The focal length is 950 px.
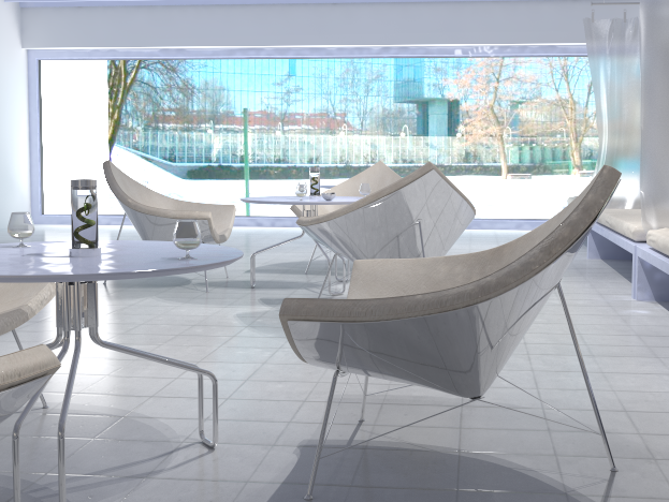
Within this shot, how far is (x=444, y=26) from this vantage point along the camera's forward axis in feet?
33.2

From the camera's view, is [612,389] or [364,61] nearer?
[612,389]

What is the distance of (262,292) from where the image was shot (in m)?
5.52

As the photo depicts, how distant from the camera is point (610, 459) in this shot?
7.70ft

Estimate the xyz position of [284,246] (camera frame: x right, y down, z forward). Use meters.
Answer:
(-0.44, -0.04, 8.42)

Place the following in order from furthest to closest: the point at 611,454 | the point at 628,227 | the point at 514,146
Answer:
the point at 514,146
the point at 628,227
the point at 611,454

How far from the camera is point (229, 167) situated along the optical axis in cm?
1244

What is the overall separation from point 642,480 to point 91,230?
145 centimetres

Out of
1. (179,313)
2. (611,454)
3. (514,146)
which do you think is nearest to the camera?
(611,454)

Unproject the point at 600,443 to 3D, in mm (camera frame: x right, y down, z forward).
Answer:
(725, 525, 2576)

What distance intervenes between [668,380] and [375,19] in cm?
756

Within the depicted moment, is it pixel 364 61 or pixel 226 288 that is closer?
pixel 226 288

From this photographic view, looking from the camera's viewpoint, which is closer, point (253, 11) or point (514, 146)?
point (253, 11)

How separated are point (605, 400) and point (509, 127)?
916 cm

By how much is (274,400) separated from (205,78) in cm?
981

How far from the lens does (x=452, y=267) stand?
2.77 metres

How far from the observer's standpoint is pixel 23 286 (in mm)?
2951

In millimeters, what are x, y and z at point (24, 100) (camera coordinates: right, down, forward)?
(-3515, -1714, 10923)

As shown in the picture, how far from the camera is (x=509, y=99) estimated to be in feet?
38.8

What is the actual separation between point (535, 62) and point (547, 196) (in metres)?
1.68

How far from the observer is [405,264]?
2.82 m

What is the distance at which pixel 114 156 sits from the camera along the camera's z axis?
1265 cm

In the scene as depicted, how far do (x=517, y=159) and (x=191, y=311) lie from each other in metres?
7.81
